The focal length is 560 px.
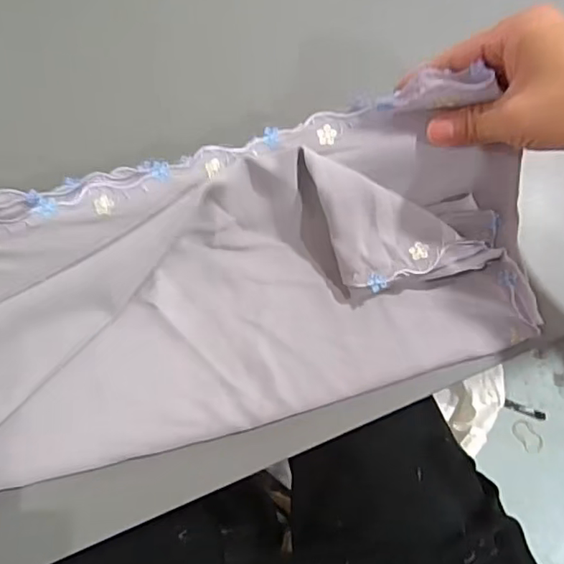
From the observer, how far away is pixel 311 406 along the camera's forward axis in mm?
388

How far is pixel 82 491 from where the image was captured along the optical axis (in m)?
0.382

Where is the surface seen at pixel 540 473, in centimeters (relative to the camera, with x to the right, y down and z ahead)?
(47.9, 35.9, 104.8)

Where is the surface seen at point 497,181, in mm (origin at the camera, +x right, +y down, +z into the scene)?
(142, -65, 380)

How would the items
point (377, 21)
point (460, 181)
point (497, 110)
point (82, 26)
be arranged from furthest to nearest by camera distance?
point (377, 21), point (82, 26), point (460, 181), point (497, 110)

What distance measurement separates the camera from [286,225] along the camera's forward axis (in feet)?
1.337

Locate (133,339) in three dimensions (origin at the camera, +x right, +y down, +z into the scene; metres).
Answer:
(-0.107, 0.042, 0.399)

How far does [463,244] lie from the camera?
0.388 meters

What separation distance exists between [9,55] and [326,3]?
11.62 inches

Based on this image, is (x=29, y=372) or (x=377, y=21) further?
(x=377, y=21)

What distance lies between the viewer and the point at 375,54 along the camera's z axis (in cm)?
57.3

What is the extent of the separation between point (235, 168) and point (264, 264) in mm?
72

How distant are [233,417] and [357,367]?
3.70 inches

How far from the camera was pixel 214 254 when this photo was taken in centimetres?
41.2

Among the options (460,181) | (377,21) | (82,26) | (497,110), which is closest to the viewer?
(497,110)

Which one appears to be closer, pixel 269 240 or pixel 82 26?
pixel 269 240

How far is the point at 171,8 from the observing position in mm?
526

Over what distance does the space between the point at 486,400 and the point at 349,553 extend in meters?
0.520

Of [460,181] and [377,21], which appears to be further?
[377,21]

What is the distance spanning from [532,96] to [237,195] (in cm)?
18.7

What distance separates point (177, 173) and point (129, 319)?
11.0 centimetres

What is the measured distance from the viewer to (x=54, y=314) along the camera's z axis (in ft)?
1.263

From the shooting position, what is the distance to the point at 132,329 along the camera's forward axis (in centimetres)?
40.0
